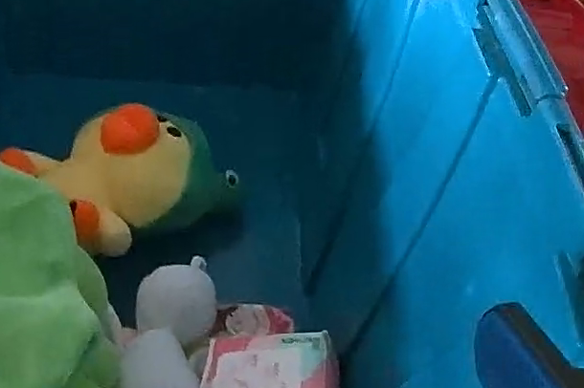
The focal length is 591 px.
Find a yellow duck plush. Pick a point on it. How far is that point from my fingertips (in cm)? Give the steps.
Where the fingertips would meet: pixel (230, 296), depth ≈ 12.9 cm
Yellow duck plush: pixel (140, 178), depth ≈ 42.3 cm
Forward = object depth - fingertip depth = 42.3 - 12.9 = 29.4 cm
Right of the fingertips ≈ -6.3 cm
Down from the fingertips ≈ -0.4 cm
Distance = √(forward² + right² + down²) = √(29.4² + (-6.3)² + (-0.4)²) = 30.1 cm
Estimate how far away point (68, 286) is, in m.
0.240
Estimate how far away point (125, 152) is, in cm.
42.7
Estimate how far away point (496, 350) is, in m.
0.097
